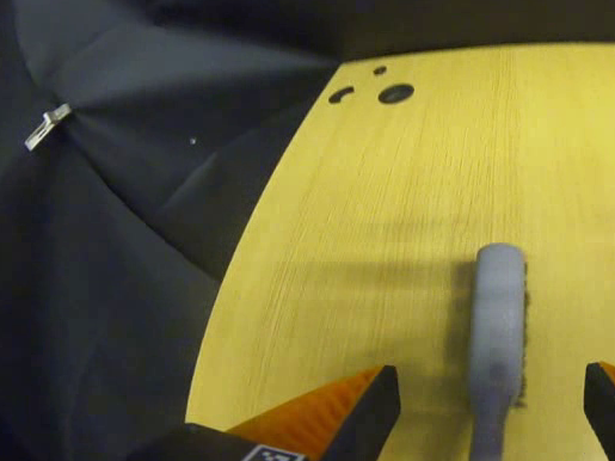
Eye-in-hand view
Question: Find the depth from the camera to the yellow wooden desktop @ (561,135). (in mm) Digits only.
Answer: 326

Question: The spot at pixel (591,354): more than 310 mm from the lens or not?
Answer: Nope.

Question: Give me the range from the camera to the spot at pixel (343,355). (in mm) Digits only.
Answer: 306

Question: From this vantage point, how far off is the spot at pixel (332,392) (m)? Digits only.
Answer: 0.127

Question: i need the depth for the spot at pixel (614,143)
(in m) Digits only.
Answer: 0.286

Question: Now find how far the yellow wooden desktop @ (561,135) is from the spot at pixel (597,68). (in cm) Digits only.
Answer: 18.3

